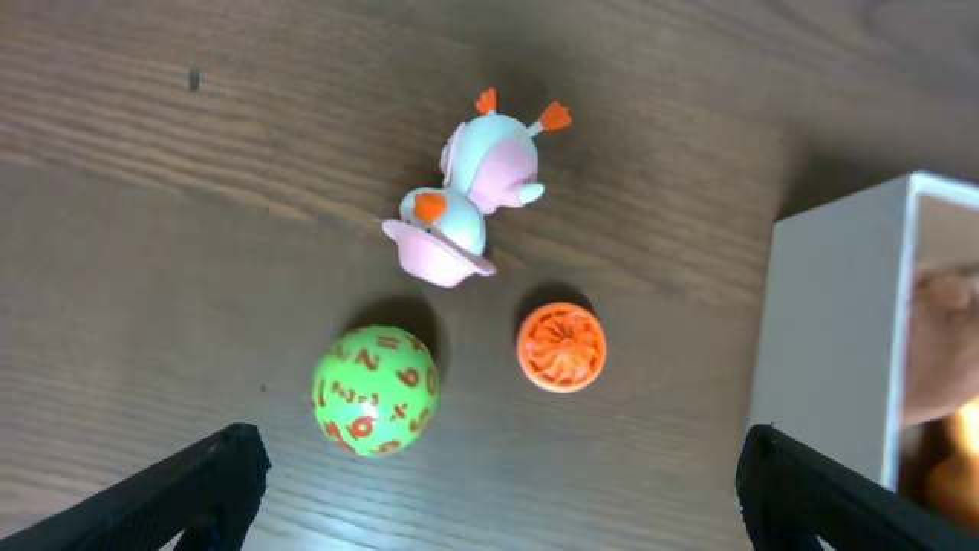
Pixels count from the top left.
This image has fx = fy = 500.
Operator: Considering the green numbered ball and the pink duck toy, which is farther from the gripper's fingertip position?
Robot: the pink duck toy
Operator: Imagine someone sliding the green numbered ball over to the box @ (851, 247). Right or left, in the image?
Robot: right
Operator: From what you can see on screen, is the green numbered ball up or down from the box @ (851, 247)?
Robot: down
